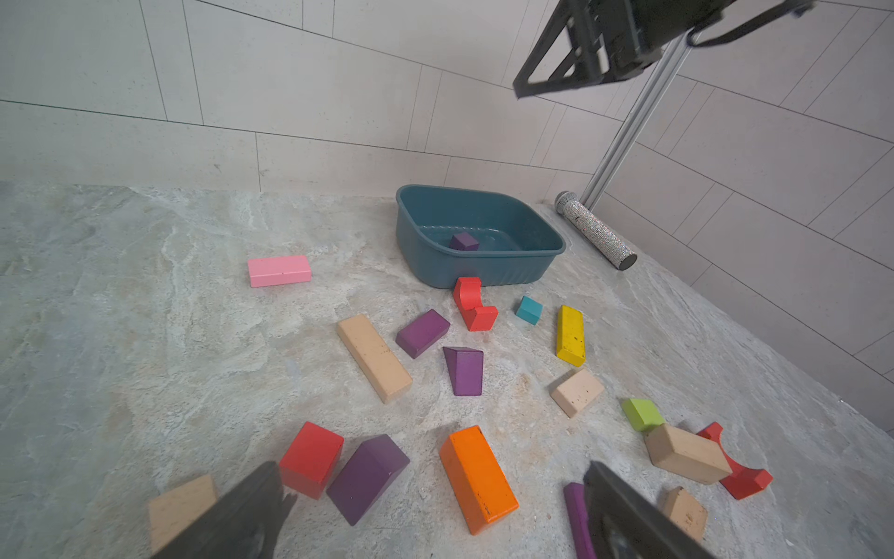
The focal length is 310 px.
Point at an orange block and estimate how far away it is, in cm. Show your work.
Pixel: (482, 490)
Opposite edges: (453, 489), (499, 466)
Size in pixels = sqrt((499 - 453)^2 + (489 - 466)^2) = 51 px
Physical size: about 3.7 cm
Distance from the camera = focal length * physical size / size in pixels = 310 * 3.7 / 51 = 22.5 cm
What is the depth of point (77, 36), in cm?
31.8
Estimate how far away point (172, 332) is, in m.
0.268
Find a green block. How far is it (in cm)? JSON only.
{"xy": [644, 416], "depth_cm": 32.4}
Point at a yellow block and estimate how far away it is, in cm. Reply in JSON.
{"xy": [569, 340], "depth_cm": 37.8}
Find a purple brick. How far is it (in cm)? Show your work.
Pixel: (377, 462)
Opposite edges: (347, 461), (383, 492)
Size in pixels = sqrt((383 - 347)^2 + (492 - 461)^2) = 48 px
Physical size: about 3.1 cm
Distance from the camera = focal length * physical size / size in pixels = 310 * 3.1 / 48 = 20.0 cm
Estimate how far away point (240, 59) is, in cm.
38.3
